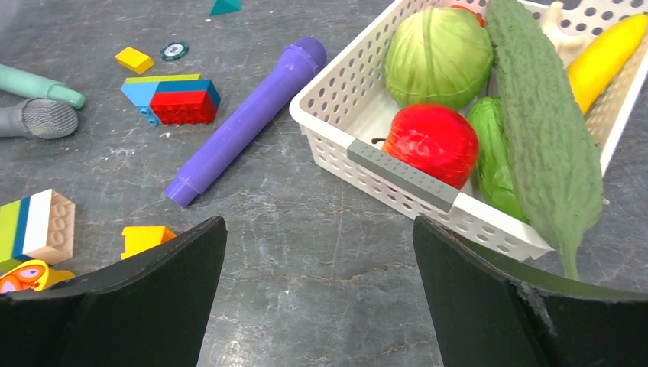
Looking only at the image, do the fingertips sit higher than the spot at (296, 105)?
No.
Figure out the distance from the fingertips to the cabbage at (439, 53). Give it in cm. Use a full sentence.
The straight-line distance between the gripper tips and the cabbage at (439, 53) is 21.0 cm.
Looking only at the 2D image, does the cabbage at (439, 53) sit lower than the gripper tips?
No.
